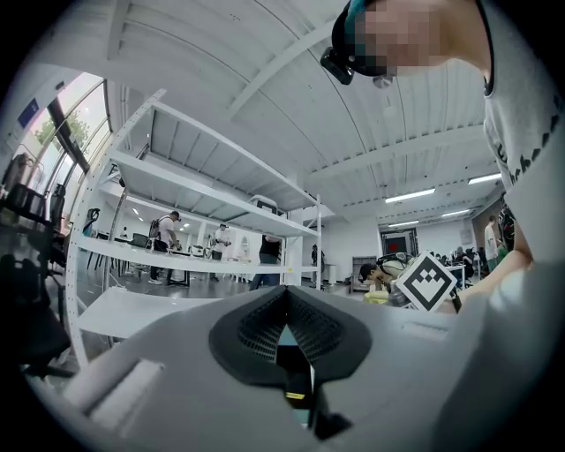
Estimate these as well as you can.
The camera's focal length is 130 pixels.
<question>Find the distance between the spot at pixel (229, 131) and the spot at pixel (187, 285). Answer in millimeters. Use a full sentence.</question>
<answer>A straight line from the spot at pixel (229, 131) to the spot at pixel (187, 285) would be 2909 mm long.</answer>
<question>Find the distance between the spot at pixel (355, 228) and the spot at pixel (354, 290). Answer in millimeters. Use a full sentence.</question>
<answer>A straight line from the spot at pixel (355, 228) to the spot at pixel (354, 290) would be 2356 mm long.</answer>
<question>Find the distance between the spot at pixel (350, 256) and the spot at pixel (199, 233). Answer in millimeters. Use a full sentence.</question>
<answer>A straight line from the spot at pixel (350, 256) to the spot at pixel (199, 233) would be 6473 mm long.</answer>
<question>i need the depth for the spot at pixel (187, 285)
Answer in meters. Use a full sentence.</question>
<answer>The spot at pixel (187, 285) appears at a camera distance of 2.243 m.</answer>
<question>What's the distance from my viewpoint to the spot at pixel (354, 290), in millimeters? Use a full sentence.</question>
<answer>The distance between the lens and the spot at pixel (354, 290) is 4149 mm.</answer>
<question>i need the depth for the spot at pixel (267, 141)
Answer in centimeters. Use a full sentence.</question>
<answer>The camera sees the spot at pixel (267, 141) at a depth of 185.7 cm.</answer>
